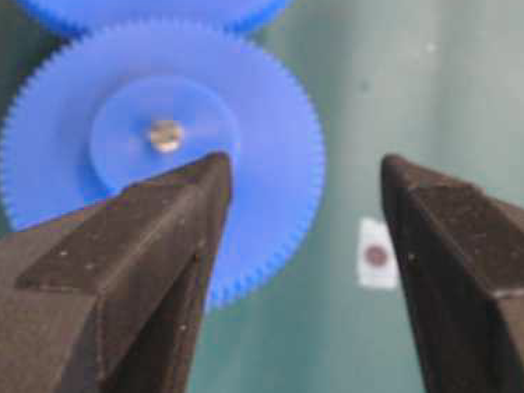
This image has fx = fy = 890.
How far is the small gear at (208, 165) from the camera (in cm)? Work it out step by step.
Real size ≈ 12.6 cm
Edges: (18, 91), (316, 208)
Size in pixels = √((316 - 18)² + (208 - 91)²) = 320 px
Distance from the camera = focal length · real size / size in pixels = 890 · 12.6 / 320 = 35.0 cm
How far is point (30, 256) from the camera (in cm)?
10.7
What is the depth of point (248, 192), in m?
0.341
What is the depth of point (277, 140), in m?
0.354
